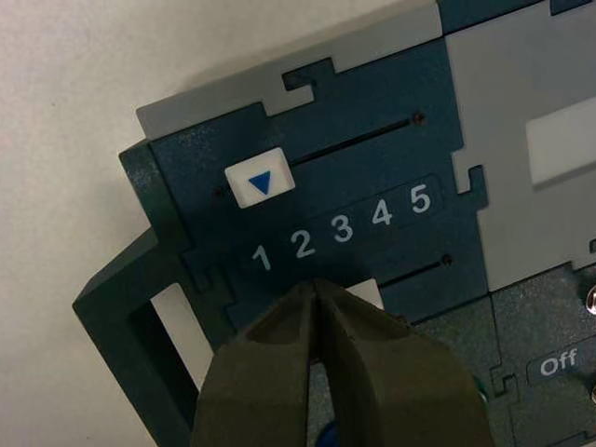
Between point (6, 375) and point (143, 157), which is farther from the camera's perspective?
point (6, 375)

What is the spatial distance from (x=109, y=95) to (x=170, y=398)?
0.466 ft

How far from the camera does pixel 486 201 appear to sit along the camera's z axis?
0.149m

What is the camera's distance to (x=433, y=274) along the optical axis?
0.155 metres

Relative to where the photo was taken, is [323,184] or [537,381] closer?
[323,184]

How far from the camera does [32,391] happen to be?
233mm

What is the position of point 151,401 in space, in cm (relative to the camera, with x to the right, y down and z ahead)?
(-5.5, 6.7, 14.9)

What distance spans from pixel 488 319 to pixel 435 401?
0.110 m

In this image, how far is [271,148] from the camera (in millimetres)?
128

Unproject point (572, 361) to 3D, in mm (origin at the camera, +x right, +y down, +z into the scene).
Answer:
(123, 62, 183)

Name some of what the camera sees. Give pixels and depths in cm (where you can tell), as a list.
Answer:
- top slider (259, 182): 11.6 cm
- knob (368, 292)

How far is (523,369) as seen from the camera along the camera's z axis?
7.05 inches

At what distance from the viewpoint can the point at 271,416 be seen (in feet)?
0.225

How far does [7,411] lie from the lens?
0.770 feet

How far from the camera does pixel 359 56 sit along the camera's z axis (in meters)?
0.125

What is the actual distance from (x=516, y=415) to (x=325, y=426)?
9.1 cm

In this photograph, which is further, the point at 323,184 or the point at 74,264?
the point at 74,264

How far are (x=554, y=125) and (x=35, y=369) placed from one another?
0.286 m
